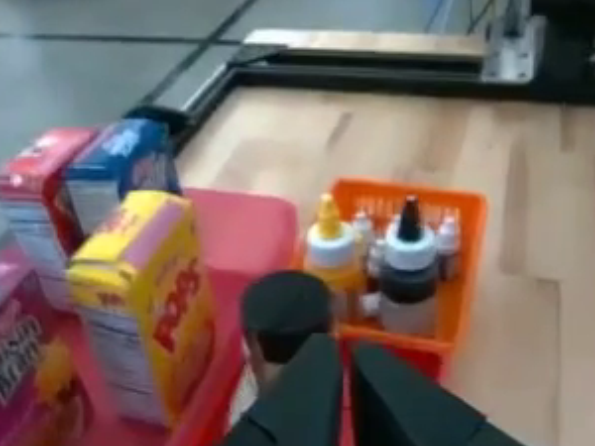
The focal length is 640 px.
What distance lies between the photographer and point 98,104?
8.810 feet

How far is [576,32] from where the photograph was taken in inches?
25.37

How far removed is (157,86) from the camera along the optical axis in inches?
109.17

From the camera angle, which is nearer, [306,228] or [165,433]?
[165,433]

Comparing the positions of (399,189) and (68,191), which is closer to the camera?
(68,191)

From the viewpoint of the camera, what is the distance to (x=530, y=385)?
1.281 ft

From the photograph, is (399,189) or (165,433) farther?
(399,189)

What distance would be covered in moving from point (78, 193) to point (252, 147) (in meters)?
0.28

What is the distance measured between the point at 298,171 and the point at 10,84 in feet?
9.11

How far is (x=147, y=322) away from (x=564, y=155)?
42.9 centimetres

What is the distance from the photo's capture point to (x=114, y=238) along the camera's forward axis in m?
0.33

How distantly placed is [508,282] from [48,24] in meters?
3.69

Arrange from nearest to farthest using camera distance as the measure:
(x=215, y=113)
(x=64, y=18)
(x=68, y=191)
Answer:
(x=68, y=191) → (x=215, y=113) → (x=64, y=18)

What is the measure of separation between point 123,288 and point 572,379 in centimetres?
27.3

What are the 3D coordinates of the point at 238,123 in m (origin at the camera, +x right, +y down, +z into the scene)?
(-0.064, -0.107, 0.701)

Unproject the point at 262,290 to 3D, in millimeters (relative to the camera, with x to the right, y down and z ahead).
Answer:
(-17, 33, 309)

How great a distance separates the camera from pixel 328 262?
0.36m

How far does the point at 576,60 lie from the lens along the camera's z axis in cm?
65.7

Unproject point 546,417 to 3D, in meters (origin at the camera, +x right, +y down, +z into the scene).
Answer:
(0.145, 0.114, 0.371)

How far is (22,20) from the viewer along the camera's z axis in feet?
12.19

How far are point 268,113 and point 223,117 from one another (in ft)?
0.17

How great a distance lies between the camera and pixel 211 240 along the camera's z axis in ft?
1.63

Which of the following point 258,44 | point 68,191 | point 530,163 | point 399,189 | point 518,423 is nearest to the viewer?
point 518,423
